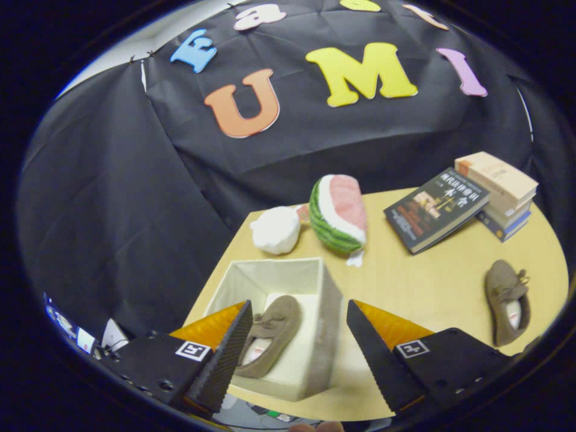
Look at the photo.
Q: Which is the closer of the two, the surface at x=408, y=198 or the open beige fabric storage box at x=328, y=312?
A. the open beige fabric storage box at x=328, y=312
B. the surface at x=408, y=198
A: A
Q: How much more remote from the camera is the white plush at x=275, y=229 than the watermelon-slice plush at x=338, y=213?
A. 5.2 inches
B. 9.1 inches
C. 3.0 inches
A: C
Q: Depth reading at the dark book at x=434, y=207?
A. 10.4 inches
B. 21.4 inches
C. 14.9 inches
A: C
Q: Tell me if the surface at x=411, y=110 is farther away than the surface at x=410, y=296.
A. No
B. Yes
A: B
